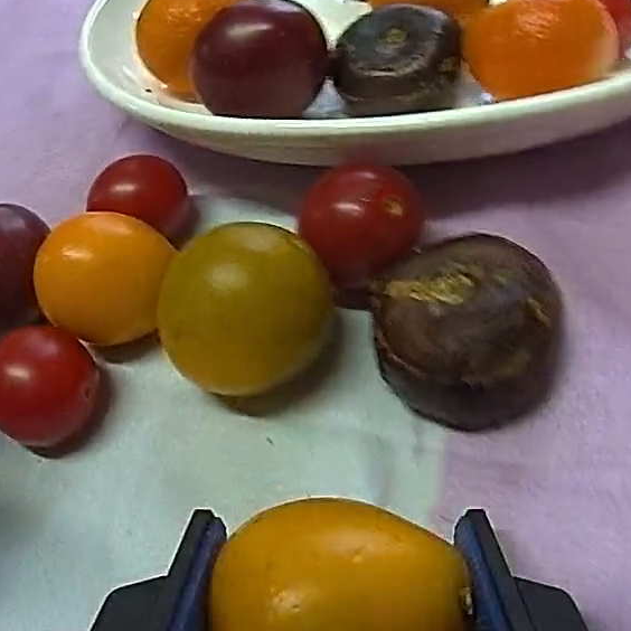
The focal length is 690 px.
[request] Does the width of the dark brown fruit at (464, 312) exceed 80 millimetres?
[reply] Nope.
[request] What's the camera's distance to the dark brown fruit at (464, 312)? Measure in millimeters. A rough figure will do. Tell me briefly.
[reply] The estimated depth of the dark brown fruit at (464, 312) from the camera is 136 millimetres.
